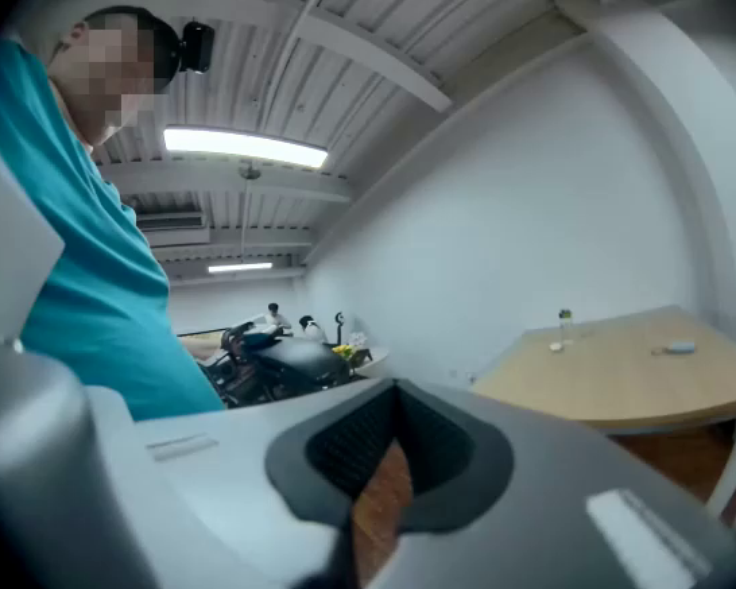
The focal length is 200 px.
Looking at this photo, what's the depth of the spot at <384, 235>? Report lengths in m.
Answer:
2.135
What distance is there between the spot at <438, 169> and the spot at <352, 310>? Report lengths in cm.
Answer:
216.2
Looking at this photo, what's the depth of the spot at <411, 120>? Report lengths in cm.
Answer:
141.2
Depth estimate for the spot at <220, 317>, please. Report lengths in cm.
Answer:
398.2
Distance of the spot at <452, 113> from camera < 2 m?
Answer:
yes
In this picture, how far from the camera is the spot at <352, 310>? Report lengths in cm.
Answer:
299.3
